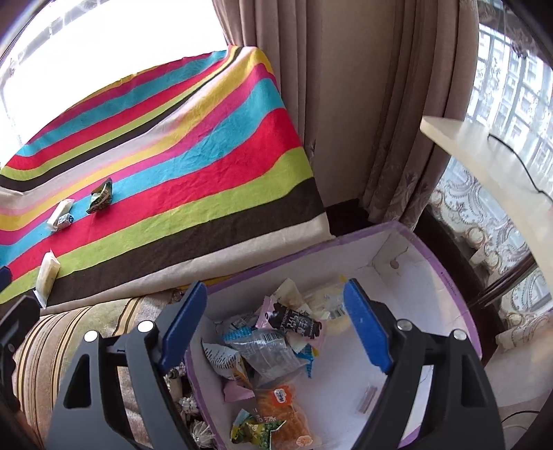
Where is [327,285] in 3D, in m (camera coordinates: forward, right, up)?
(0.302, 0.076, -0.085)

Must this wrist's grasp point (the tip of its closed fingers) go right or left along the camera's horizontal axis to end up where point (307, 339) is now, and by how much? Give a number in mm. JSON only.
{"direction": "right", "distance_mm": 35}

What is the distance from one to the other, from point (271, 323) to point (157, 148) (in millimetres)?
381

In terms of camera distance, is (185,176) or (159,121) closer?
(185,176)

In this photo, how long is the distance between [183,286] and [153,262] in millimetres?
44

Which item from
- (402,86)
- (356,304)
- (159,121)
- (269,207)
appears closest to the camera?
(356,304)

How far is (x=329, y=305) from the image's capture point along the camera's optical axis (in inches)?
10.59

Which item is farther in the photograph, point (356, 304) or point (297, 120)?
point (297, 120)

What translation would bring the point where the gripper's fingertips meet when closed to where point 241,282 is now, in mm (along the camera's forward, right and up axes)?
(106, -41, -26)

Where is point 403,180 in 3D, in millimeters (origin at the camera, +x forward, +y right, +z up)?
(617, 431, 160)

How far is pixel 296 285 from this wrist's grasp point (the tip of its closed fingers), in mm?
169

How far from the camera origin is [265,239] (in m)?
0.22

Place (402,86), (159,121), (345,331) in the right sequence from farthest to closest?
(402,86) > (159,121) > (345,331)

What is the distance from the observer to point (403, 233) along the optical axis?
0.26m

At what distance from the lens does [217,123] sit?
1.046 feet

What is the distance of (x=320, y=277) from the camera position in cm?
30.1

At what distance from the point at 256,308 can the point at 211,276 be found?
10.6 centimetres

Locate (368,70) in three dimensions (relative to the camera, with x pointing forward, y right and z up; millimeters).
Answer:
(504, 300, 511)

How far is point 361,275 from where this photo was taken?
0.34 meters

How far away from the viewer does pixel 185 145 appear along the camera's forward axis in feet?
1.12

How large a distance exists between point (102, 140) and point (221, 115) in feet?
1.29

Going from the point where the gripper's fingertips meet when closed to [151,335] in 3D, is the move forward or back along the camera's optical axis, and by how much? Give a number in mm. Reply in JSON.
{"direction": "back", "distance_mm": 65}

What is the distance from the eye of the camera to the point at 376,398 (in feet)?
0.67

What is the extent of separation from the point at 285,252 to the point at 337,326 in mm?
134

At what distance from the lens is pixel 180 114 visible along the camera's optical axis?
36.5 cm

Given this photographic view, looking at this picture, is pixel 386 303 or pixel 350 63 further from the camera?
pixel 350 63

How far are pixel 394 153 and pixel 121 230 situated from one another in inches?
31.67
